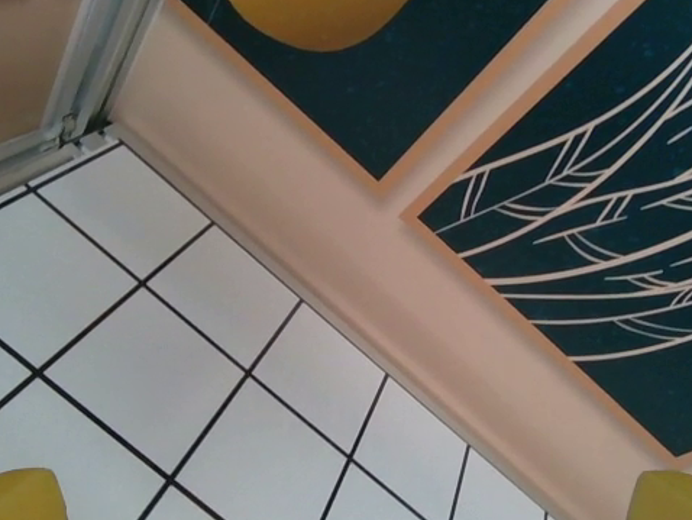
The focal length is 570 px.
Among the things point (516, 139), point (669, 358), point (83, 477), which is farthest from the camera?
point (669, 358)

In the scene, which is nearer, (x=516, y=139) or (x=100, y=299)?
(x=100, y=299)

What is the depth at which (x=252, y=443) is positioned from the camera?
38.2 cm

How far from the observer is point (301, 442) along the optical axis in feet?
1.33

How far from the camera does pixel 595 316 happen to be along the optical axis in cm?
45.0

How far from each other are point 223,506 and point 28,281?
0.19 meters

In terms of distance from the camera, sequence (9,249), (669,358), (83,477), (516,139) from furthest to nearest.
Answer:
(669,358), (516,139), (9,249), (83,477)

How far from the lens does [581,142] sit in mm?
394

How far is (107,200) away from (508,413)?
1.282 ft

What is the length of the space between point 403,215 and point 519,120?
115 mm

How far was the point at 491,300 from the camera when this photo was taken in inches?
18.77

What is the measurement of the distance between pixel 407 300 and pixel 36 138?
0.33m

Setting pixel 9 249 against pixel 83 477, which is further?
pixel 9 249

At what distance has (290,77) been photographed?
17.52 inches

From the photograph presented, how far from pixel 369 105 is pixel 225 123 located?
0.13m

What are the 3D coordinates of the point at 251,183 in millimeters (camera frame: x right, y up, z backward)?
(-83, 67, -504)

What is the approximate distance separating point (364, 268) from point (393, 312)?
4.8cm

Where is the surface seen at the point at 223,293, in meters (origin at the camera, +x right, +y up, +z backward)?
(-0.096, -0.026, -0.447)

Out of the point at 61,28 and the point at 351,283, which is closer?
the point at 61,28

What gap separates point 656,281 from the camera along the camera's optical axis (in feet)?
1.38

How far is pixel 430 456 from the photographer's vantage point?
473mm

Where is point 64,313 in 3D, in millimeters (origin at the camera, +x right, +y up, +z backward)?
(-179, -34, -358)

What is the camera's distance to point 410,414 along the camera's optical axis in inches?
19.23
